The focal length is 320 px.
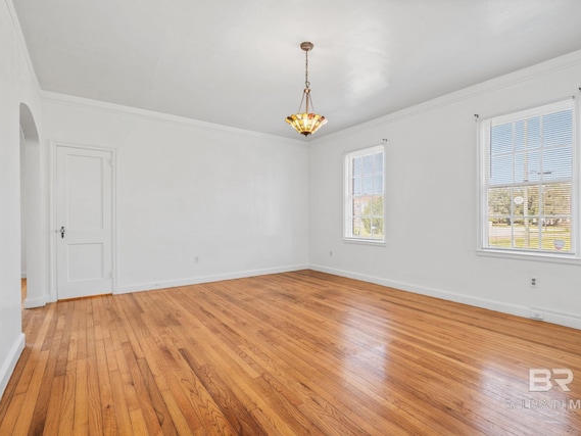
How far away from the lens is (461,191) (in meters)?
4.26

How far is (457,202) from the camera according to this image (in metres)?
4.30

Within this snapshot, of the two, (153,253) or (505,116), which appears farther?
(153,253)

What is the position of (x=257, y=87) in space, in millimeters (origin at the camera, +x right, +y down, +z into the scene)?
(-420, -1710, 4183)

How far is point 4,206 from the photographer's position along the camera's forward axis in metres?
2.44

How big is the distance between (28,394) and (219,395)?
4.19 ft

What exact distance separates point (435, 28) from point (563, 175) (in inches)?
85.1

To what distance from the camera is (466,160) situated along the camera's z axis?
4.20 m

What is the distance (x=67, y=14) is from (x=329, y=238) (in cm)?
517

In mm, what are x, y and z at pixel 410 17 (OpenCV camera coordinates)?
(1034, -1712, 2677)

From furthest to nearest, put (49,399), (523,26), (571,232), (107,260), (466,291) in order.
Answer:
(107,260) > (466,291) > (571,232) > (523,26) > (49,399)

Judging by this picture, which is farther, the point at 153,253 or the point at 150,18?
the point at 153,253

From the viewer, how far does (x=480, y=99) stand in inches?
159

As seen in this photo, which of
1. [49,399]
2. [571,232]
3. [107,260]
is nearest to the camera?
[49,399]

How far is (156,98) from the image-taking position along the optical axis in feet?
15.3

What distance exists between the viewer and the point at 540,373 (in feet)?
7.55

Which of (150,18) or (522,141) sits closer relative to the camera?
(150,18)

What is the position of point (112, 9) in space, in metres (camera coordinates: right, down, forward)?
(-1.46, -1.71, 2.69)

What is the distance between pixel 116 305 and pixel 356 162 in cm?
461

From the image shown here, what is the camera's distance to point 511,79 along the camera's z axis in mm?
3691

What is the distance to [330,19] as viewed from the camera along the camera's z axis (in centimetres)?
273

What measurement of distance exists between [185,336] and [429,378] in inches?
88.8

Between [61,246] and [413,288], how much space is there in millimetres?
5168
